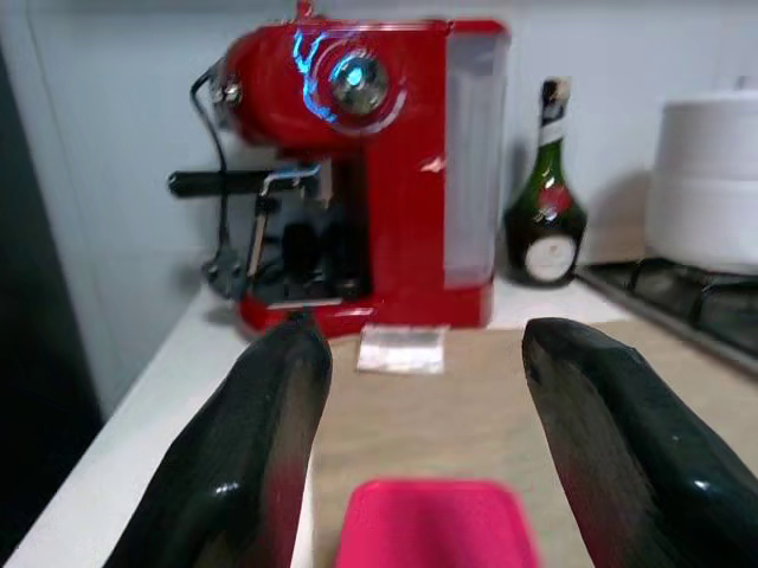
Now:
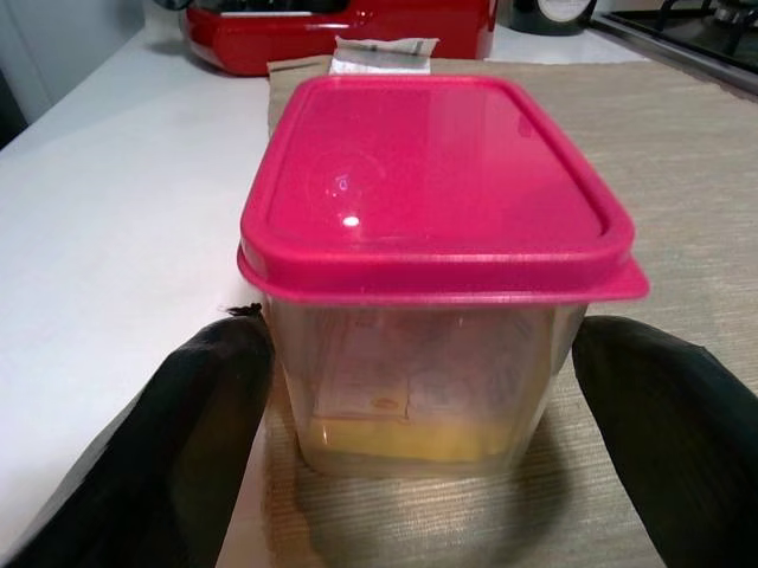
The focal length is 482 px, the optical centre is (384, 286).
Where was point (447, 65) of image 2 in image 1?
[456, 338]
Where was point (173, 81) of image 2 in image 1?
[226, 359]
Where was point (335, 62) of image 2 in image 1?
[364, 346]
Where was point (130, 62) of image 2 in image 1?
[190, 336]
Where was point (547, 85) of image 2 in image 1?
hidden
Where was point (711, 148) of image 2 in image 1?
hidden
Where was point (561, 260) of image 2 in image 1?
out of view
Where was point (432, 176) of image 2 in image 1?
out of view
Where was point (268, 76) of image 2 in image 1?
hidden
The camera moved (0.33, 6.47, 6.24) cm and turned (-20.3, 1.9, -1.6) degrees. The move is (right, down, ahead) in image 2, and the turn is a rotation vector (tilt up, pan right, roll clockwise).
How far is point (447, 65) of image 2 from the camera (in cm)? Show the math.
Match in image 1: (456, 338)
Lens distortion: small
With the camera's turn undone = (456, 338) rotated by (20.3, -1.9, 1.6) degrees = (442, 167)
Shift in y = 167 - 65 = 102 px
Pixels from centre = 167 - 286 = -119 px
Depth = (focal length * move down - pixels from centre * move ahead) / shift = (482 * 6.47 - (-119) * 6.24) / 102 = (3118.54 - (-742.56)) / 102 = 3861.1 / 102 = 37.9 cm
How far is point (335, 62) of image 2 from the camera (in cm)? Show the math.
Match in image 1: (364, 346)
Lens distortion: small
With the camera's turn undone = (364, 346) rotated by (20.3, -1.9, 1.6) degrees = (348, 172)
Shift in y = 172 - 62 = 110 px
Pixels from centre = 172 - 286 = -114 px
Depth = (focal length * move down - pixels from centre * move ahead) / shift = (482 * 6.47 - (-114) * 6.24) / 110 = (3118.54 - (-711.36)) / 110 = 3829.9 / 110 = 34.8 cm
